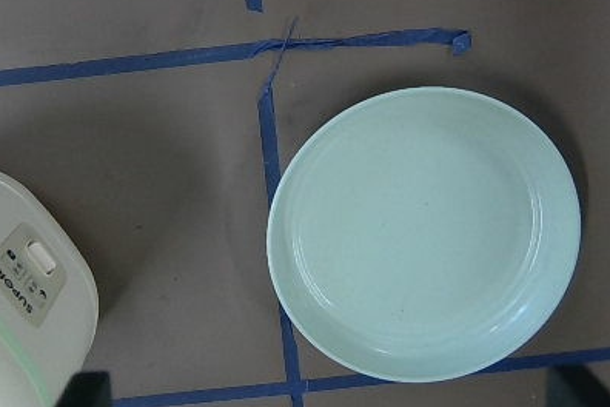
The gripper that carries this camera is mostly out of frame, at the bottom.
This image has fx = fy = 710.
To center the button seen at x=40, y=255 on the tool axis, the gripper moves 14.2 centimetres to the left and 3.7 centimetres down.
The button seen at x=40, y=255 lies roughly 28.0 centimetres from the fingertips.
